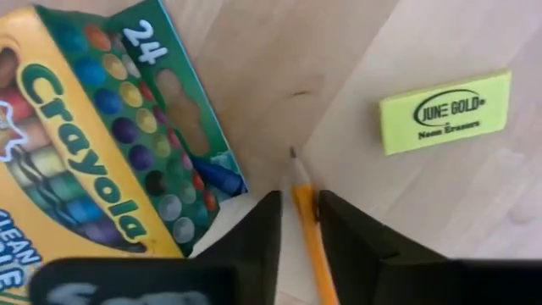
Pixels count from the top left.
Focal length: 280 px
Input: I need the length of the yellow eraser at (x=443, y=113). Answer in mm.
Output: 47 millimeters
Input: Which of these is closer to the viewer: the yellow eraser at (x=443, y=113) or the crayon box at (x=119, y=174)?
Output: The crayon box
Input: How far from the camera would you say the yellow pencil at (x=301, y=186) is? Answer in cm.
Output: 10.5 centimeters
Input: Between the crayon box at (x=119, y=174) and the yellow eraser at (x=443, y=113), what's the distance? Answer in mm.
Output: 104 millimeters
